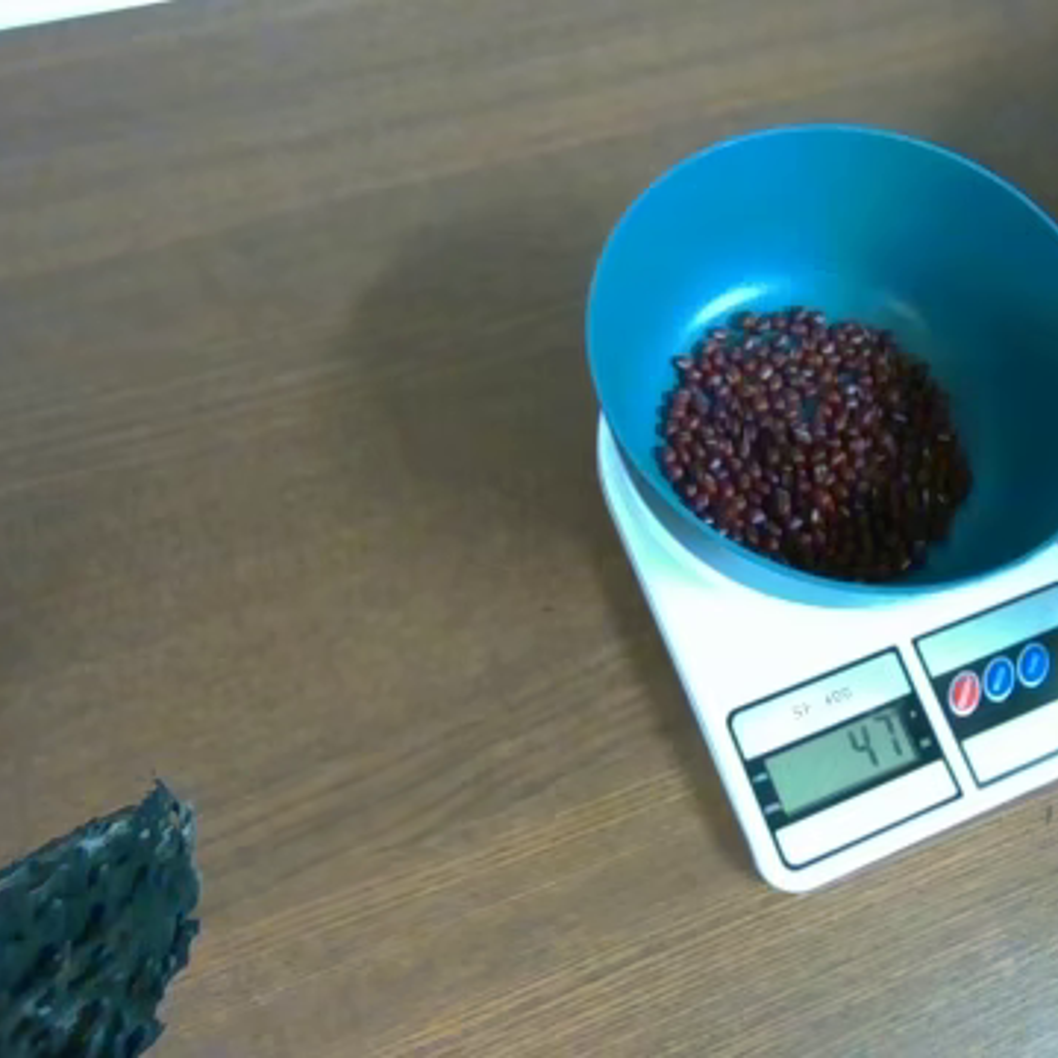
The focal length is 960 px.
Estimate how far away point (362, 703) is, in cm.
33.6
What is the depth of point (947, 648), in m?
0.342
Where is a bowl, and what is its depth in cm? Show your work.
Pixel: (836, 218)
Endpoints: (780, 129), (934, 589)
Size in the image = √((934 − 780)² + (589 − 129)²) = 485 px
Real size ≈ 16.5 cm
Depth = focal length × real size ÷ size in the image = 960 × 16.5 ÷ 485 = 32.7 cm
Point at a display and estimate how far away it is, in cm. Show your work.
Pixel: (862, 750)
Endpoints: (777, 788), (906, 731)
Size in the image = √((906 − 777)² + (788 − 731)²) = 141 px
Real size ≈ 5.0 cm
Depth = focal length × real size ÷ size in the image = 960 × 5.0 ÷ 141 = 34.0 cm
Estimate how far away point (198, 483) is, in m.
0.365
